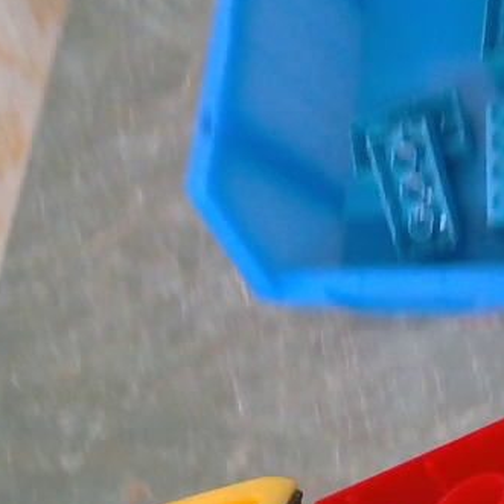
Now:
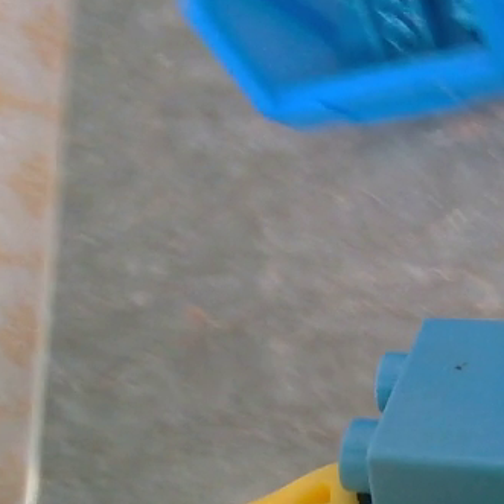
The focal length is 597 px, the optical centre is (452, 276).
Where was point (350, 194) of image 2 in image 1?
[343, 375]
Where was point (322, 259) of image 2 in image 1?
[301, 446]
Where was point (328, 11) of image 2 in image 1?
[336, 174]
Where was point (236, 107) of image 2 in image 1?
[217, 256]
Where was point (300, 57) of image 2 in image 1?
[304, 226]
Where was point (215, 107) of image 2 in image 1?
[192, 253]
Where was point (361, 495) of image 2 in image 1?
on the gripper
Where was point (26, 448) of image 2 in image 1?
out of view
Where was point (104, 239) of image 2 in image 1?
[35, 384]
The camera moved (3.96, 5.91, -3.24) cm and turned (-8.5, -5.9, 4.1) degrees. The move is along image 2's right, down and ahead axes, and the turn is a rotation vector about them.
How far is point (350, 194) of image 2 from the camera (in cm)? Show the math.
Match in image 1: (343, 375)
Lens distortion: small
Corrected for the turn = (343, 375) rotated by (8.5, 5.9, -4.1) degrees = (411, 290)
Disparity in y = 290 - 194 = 96 px
Pixels from centre = 290 - 276 = 14 px
Depth = (focal length * move down - pixels from centre * move ahead) / disparity = (597 * 5.91 - 14 * (-3.24)) / 96 = (3528.27 - (-45.36)) / 96 = 3573.63 / 96 = 37.2 cm
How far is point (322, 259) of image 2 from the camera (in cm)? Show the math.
Match in image 1: (301, 446)
Lens distortion: small
Corrected for the turn = (301, 446) rotated by (8.5, 5.9, -4.1) degrees = (377, 359)
Disparity in y = 359 - 259 = 100 px
Pixels from centre = 359 - 276 = 83 px
Depth = (focal length * move down - pixels from centre * move ahead) / disparity = (597 * 5.91 - 83 * (-3.24)) / 100 = (3528.27 - (-268.92)) / 100 = 3797.19 / 100 = 38.0 cm
